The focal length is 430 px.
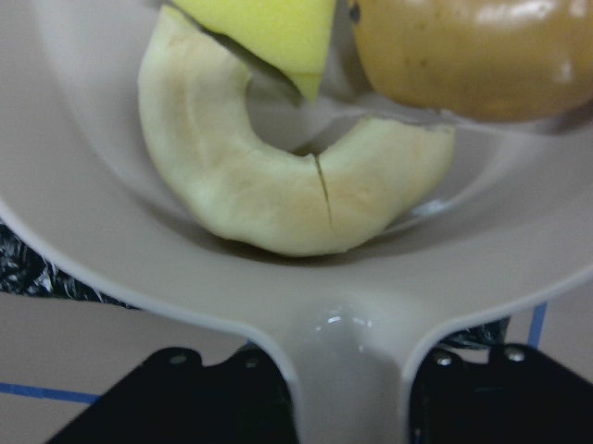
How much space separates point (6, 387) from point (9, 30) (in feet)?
1.03

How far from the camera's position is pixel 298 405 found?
107 mm

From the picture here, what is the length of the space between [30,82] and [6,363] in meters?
0.29

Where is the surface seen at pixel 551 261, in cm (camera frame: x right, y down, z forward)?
(8.0, 1.3, 14.0)

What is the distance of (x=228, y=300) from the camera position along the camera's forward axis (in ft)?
0.44

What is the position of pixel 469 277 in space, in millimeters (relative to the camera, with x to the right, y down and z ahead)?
(55, 19, 144)

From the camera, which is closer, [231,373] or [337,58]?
[231,373]

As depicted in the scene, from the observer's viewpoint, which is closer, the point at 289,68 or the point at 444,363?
the point at 444,363

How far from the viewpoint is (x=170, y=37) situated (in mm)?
139

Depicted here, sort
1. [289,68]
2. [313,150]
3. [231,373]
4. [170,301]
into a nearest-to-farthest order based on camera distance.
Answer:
[231,373] < [170,301] < [289,68] < [313,150]

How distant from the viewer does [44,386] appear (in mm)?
345

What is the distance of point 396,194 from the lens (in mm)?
146

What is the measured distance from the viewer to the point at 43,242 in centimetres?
12.4

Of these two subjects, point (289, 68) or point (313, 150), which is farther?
point (313, 150)

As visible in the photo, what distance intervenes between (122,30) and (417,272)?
140 mm

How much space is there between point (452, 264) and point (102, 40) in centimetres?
15.3

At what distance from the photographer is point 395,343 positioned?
0.12 metres

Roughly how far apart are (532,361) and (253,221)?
88mm

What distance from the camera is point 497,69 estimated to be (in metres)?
0.14

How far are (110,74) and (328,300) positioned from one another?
0.389ft

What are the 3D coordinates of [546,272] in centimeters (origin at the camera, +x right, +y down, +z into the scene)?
(7.7, 1.6, 13.7)

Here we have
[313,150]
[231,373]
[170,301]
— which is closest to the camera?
[231,373]

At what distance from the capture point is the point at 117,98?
16.6 cm
